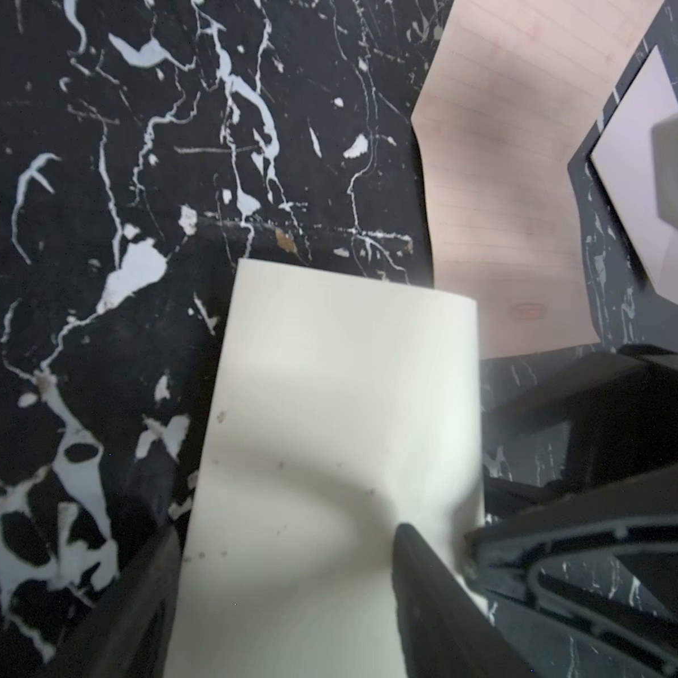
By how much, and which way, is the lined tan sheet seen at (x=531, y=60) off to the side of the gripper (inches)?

Right by 4.4 inches

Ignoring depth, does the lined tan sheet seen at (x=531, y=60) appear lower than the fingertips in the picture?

No

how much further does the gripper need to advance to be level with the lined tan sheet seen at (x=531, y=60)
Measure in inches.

Approximately 5.7 inches

